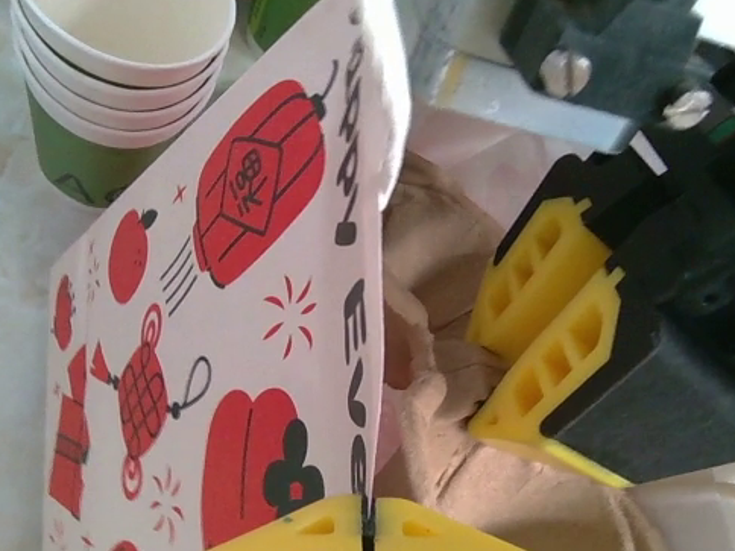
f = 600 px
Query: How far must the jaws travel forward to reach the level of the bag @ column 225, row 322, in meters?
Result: Approx. 0.057 m
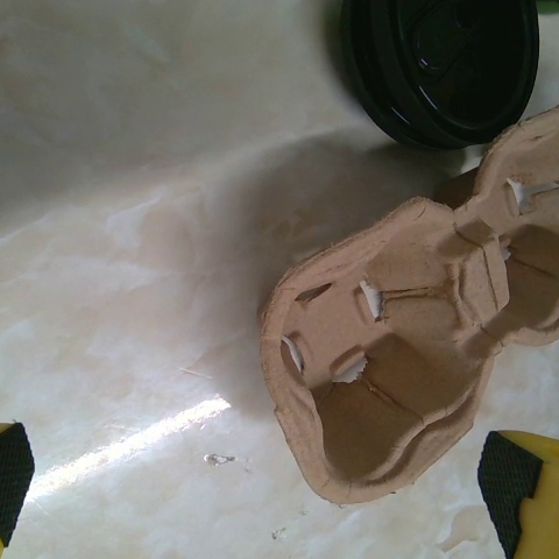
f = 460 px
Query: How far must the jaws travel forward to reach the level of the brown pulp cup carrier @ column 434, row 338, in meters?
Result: Approx. 0.104 m
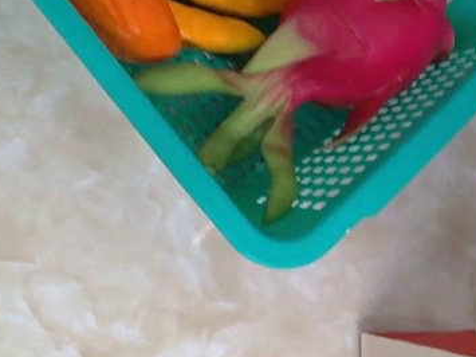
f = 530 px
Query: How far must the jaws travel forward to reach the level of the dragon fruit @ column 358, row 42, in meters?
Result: Approx. 0.220 m
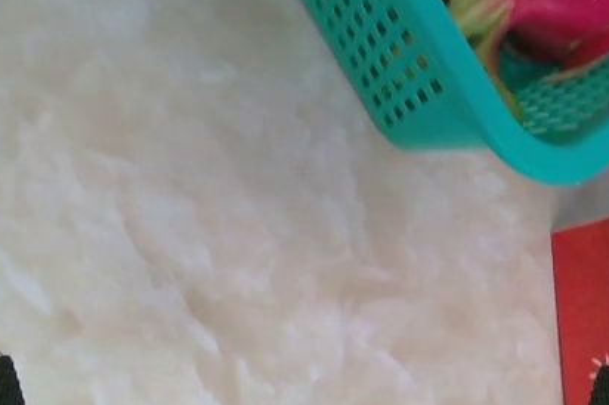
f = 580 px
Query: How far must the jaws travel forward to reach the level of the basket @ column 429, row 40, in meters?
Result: Approx. 0.119 m
